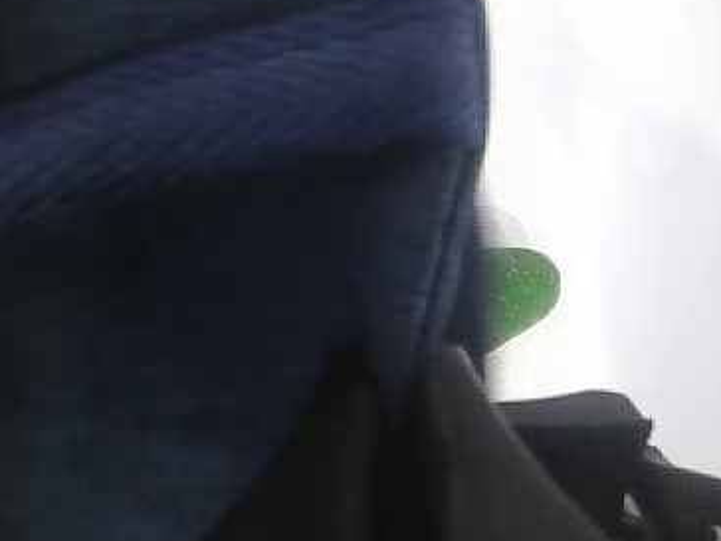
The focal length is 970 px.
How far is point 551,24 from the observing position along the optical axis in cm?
49.0

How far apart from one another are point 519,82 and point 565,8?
5.5cm

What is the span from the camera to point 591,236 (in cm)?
50.2

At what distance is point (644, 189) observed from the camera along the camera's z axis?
52.8 centimetres

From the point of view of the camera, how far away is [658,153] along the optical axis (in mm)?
536

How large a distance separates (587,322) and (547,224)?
0.055 m

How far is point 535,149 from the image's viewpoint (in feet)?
1.578

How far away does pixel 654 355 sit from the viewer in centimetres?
52.9

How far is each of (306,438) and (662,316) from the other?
1.544 ft

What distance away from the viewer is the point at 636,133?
0.526 m

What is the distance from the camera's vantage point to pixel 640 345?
1.714ft

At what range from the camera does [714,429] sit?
560 mm

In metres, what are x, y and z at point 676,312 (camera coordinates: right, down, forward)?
(0.174, 0.023, 0.542)

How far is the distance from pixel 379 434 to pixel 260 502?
0.017 meters

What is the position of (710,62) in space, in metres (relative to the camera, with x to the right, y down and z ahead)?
(0.207, -0.123, 0.566)

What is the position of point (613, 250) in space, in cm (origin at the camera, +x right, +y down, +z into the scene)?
(13.3, -1.1, 51.2)
